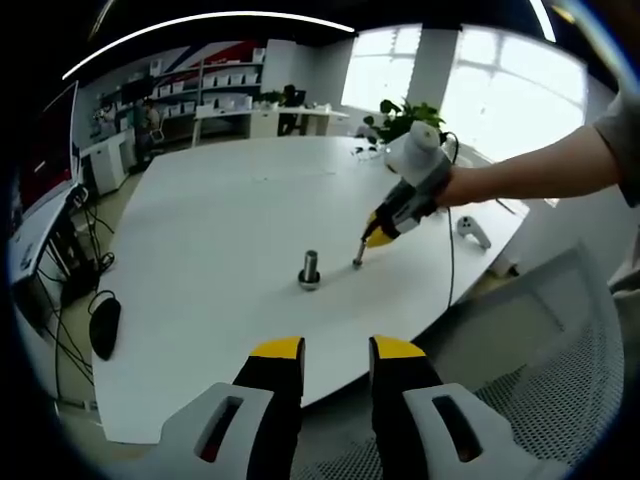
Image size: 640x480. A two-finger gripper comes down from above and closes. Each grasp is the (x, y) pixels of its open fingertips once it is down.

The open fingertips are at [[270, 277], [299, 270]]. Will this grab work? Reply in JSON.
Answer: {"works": false, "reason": "misses"}

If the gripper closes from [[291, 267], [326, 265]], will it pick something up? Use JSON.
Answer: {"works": true}

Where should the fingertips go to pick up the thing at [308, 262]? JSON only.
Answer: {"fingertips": [[290, 269], [329, 269]]}

